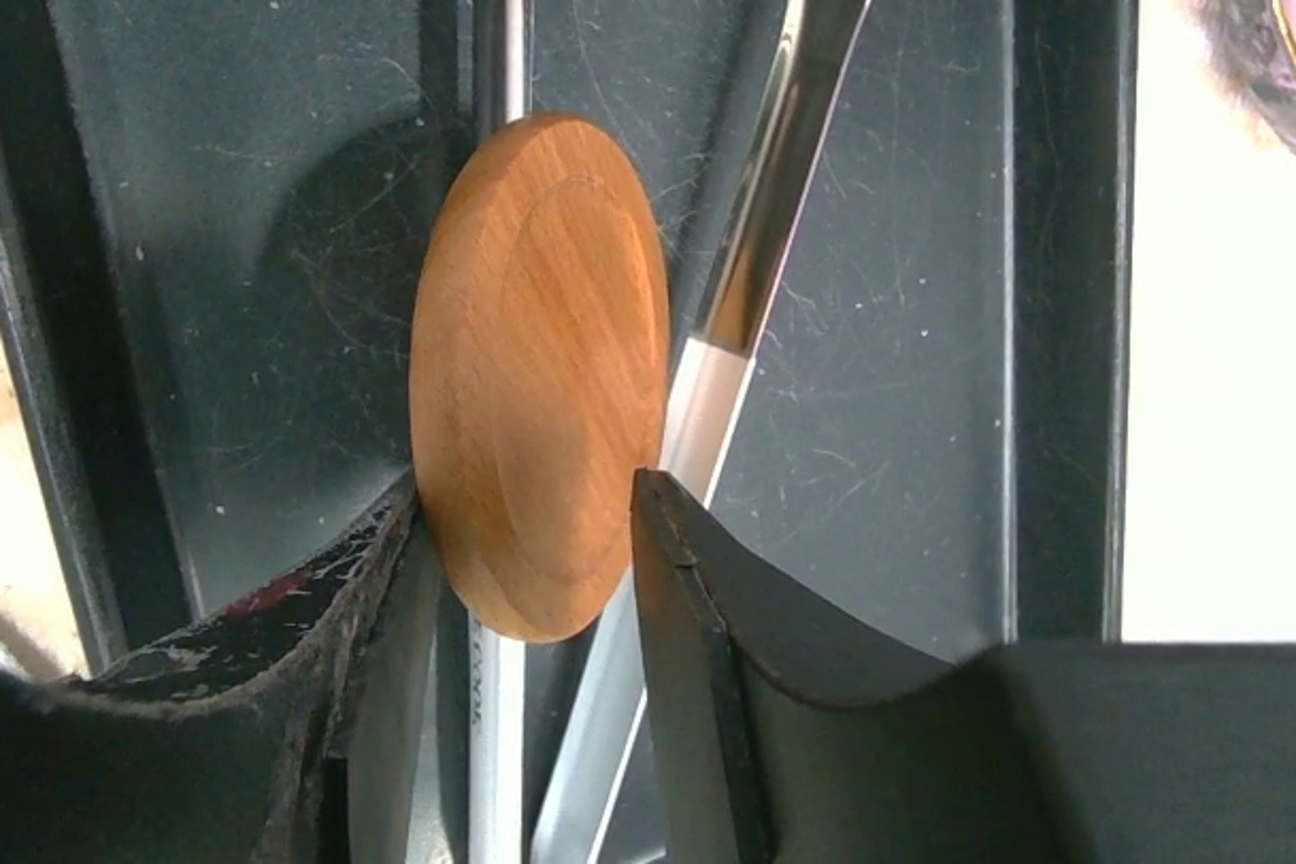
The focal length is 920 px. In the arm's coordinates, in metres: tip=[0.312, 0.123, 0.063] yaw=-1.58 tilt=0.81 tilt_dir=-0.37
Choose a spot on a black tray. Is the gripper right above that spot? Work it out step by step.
Black tray: at (192, 1)
Spot straight below the gripper: (542, 486)
Error right in the image ≈ -0.050 m
Error up in the image ≈ 0.081 m
Image right, in the arm's axes = (cos(yaw), sin(yaw)) = (cos(-1.58), sin(-1.58)) = (-0.009, -1.000)
Image up, in the arm's axes = (-sin(yaw), cos(yaw)) = (1.000, -0.009)
Move = error right × image right + error up × image up = -0.050 × (-0.009, -1.000) + 0.081 × (1.000, -0.009) = (0.081, 0.049) m
Goal = tip + move = (0.312, 0.123) + (0.081, 0.049) = (0.393, 0.172) m
Length of the move = √(0.081² + 0.049²) = 0.095 m
Lined up (within 0.02 m)? 0.095 ≥ 0.02, so no
